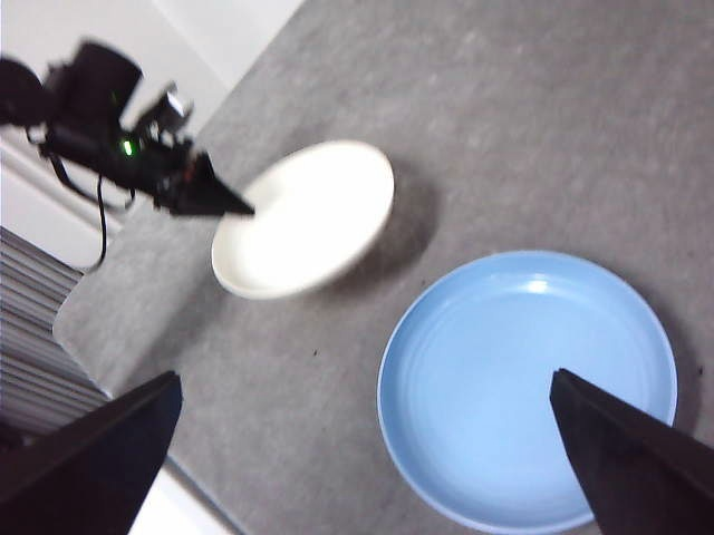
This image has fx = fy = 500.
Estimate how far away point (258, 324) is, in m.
0.52
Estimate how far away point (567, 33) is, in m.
0.53
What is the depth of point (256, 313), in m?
0.53
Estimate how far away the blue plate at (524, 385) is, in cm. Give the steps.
Actual size ~ 19.8 cm
Edges: (426, 502), (616, 275)
Apparent size = sqrt((616 - 426)**2 + (502 - 275)**2) = 296 px
Depth = focal length * actual size / apparent size = 500 * 19.8 / 296 = 33.4 cm
